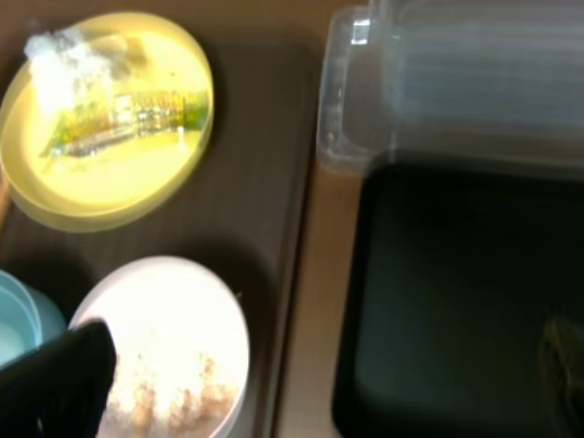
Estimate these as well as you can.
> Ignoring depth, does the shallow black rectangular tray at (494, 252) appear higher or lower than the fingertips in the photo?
In the photo, the shallow black rectangular tray at (494, 252) appears higher than the fingertips.
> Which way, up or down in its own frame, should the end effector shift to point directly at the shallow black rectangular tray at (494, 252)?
The gripper should go down.
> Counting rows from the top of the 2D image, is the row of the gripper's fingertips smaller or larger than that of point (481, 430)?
The row number is smaller for the gripper's fingertips.
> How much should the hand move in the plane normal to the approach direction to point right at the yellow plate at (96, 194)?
Shift 18.0 cm left and 7.0 cm down.
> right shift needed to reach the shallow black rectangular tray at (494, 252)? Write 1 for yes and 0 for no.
1
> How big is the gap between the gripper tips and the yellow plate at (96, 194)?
30.9 cm away.
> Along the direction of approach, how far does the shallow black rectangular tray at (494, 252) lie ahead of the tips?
18.6 cm.
